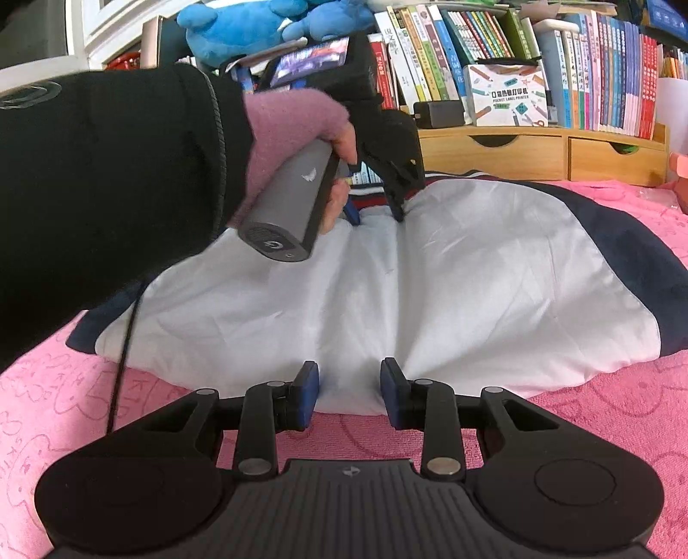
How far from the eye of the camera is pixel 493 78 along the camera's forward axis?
340 mm

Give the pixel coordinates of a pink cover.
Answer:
(51, 387)

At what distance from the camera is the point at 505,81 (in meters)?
0.338

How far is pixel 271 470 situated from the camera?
0.182 feet

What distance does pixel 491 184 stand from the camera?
26.0cm

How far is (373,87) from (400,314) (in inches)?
5.61

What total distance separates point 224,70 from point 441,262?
1.437ft

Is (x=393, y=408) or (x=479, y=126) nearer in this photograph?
(x=393, y=408)

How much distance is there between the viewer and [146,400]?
0.176 meters

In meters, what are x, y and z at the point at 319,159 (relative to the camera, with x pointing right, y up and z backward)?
(-0.016, 0.069, -0.150)

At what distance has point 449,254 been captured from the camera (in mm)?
218

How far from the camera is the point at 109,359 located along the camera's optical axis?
196 millimetres

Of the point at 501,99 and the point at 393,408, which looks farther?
the point at 501,99

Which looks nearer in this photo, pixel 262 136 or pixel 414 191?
pixel 262 136

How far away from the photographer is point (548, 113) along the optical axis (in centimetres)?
36.0

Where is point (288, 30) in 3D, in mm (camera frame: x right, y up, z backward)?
(-93, 405, -357)

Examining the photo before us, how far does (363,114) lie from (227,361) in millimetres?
181

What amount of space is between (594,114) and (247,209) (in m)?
0.554
